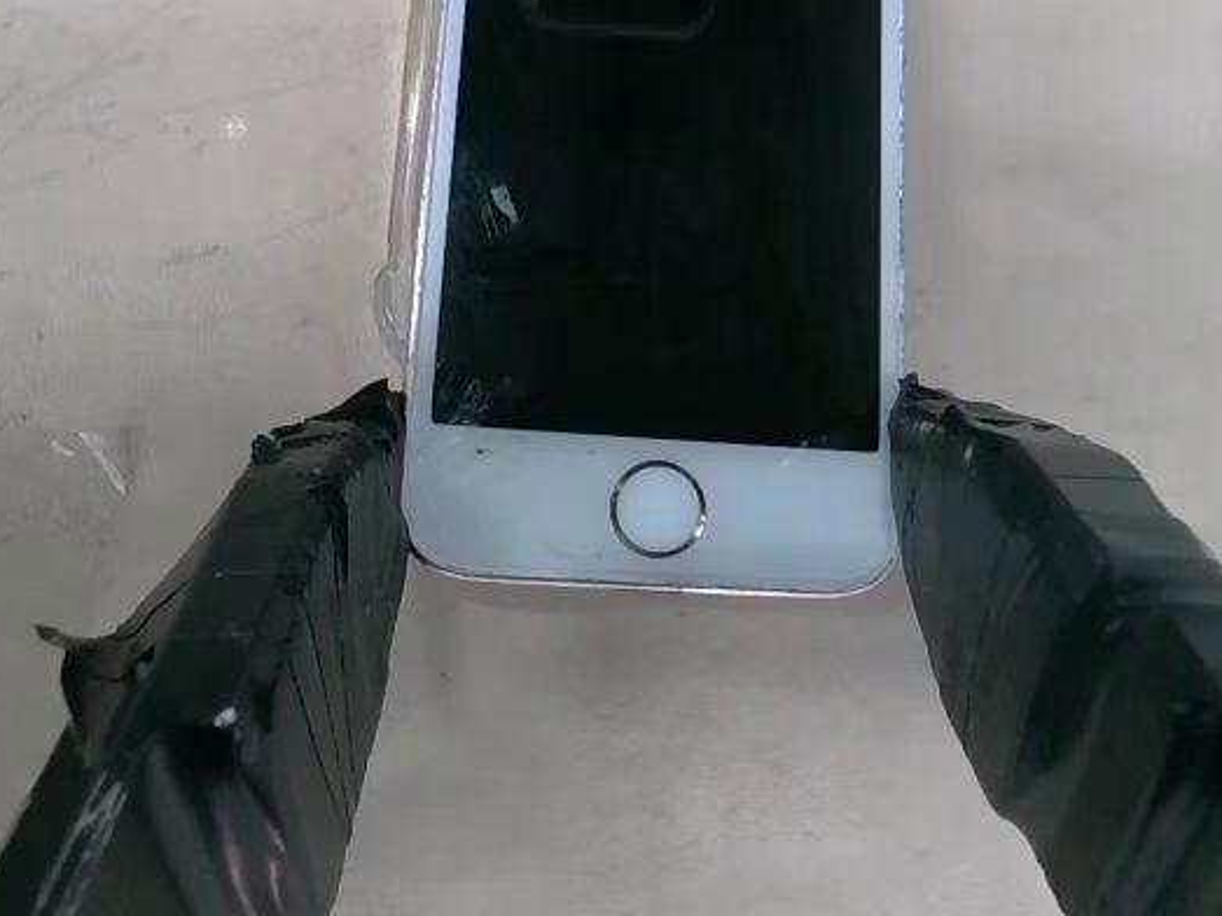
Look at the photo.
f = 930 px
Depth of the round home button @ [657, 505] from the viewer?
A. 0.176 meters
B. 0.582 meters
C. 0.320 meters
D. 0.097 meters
D.
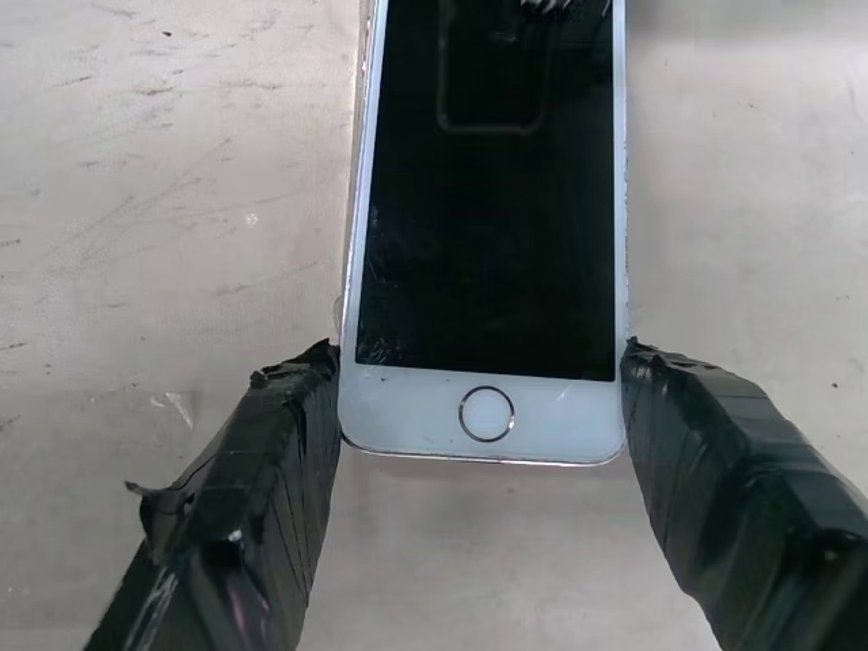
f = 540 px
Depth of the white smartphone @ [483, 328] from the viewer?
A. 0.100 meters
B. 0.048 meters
A.
